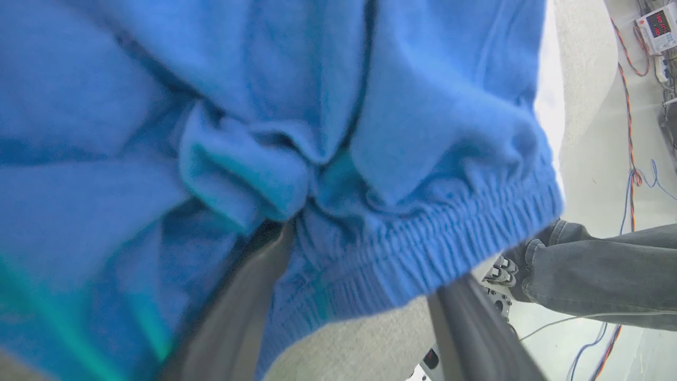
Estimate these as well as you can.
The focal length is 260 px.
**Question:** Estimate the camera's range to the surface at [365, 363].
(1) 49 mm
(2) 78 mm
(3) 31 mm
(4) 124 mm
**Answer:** 4

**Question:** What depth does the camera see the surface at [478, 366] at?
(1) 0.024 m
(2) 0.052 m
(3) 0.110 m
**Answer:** 2

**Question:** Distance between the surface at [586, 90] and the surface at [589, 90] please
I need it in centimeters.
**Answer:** 0.8 cm

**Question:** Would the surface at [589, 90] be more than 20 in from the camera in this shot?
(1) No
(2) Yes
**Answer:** 1

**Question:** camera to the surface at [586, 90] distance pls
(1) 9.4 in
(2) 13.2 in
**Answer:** 1

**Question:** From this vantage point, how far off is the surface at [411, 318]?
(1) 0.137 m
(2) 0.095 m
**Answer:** 1

